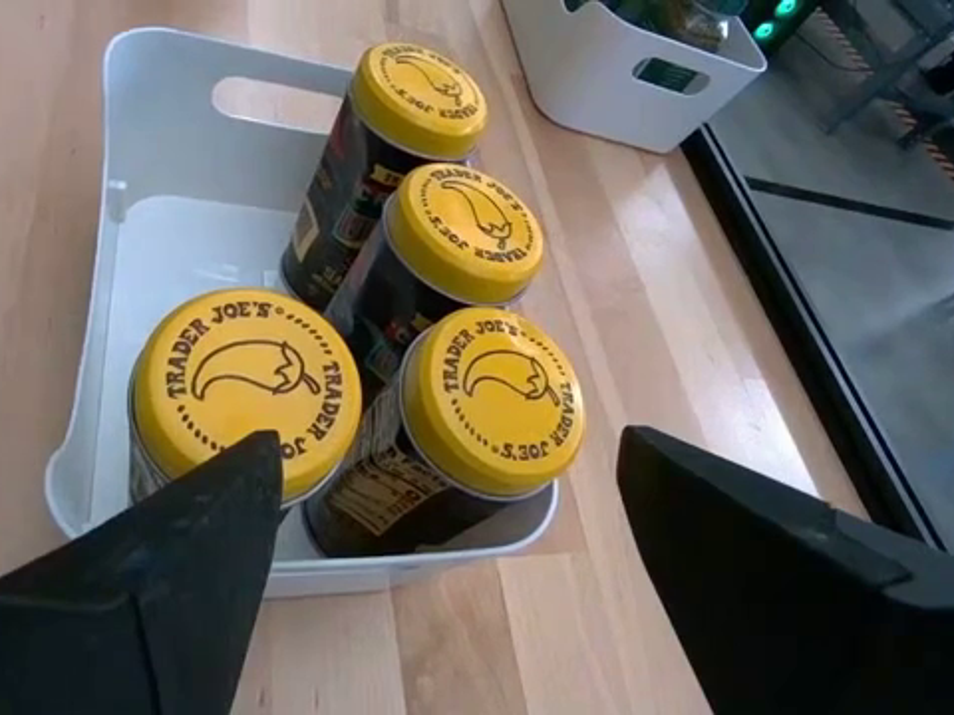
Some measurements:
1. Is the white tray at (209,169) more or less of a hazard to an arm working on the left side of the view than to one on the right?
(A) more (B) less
A
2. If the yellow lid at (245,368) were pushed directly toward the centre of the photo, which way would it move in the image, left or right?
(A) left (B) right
B
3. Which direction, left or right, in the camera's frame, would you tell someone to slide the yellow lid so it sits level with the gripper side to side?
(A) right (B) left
A
